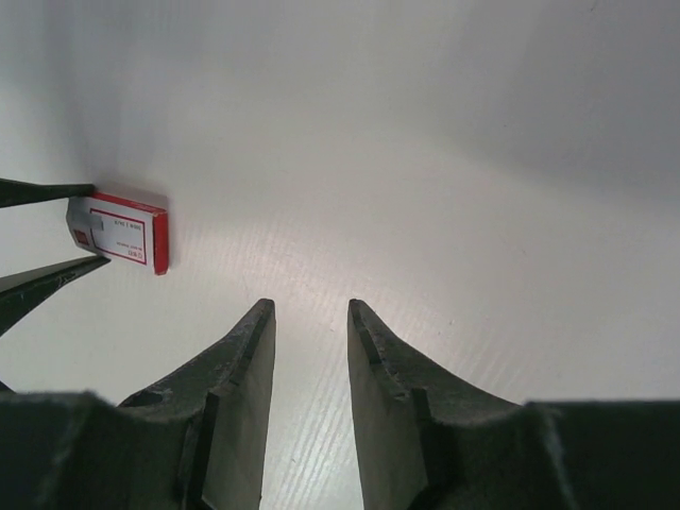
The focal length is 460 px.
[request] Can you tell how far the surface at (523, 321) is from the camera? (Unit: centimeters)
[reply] 20cm
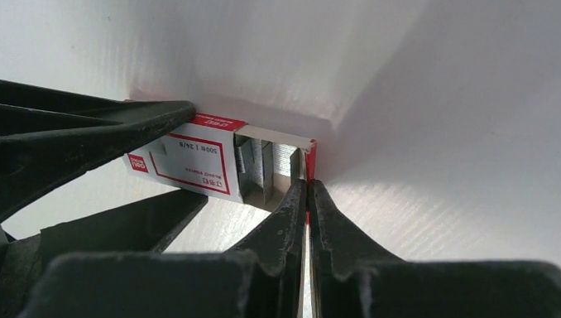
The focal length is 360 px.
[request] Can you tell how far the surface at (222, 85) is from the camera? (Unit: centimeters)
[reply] 15cm
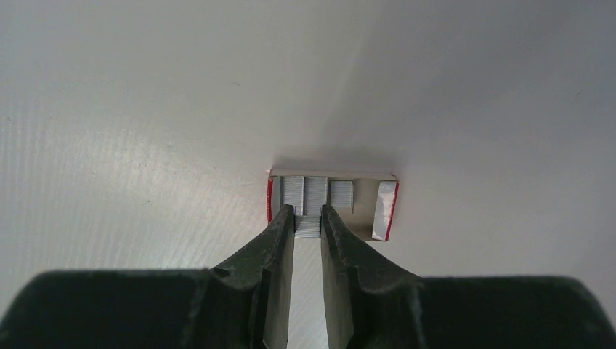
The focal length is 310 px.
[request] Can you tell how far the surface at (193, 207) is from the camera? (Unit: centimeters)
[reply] 18cm
